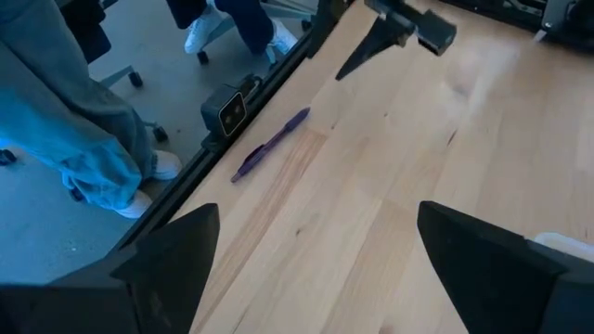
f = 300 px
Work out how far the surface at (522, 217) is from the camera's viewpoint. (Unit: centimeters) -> Roughly 33.2 centimeters
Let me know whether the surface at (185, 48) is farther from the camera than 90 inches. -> Nope
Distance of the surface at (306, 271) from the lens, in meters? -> Roughly 0.300 meters
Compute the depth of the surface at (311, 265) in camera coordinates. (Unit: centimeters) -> Roughly 30.3 centimeters
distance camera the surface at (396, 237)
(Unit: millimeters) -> Roughly 319 millimeters
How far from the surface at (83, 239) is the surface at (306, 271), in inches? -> Roughly 44.2 inches
